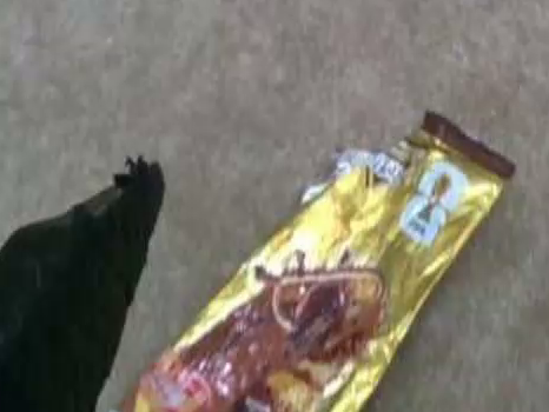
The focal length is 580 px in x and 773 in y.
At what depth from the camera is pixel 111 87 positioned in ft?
0.962

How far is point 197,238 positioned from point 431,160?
109mm

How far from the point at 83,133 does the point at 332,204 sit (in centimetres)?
12.2

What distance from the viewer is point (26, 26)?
308 millimetres

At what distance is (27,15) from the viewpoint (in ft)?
1.018

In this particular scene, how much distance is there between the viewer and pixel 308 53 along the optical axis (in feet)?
0.973

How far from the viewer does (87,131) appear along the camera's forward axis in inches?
11.22

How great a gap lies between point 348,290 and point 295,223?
0.034 m

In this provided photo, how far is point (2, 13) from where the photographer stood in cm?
31.1

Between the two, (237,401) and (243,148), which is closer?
(237,401)

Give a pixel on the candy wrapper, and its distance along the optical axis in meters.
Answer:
(292, 349), 0.233 meters

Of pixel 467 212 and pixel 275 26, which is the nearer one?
pixel 467 212

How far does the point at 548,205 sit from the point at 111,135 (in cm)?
21.0

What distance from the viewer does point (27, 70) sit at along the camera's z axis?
0.979 ft

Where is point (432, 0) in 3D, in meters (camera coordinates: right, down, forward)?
(0.088, -0.085, 0.307)

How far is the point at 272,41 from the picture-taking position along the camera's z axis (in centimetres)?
30.0

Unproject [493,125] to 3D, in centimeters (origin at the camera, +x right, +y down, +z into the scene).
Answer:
(11.1, -3.0, 27.8)
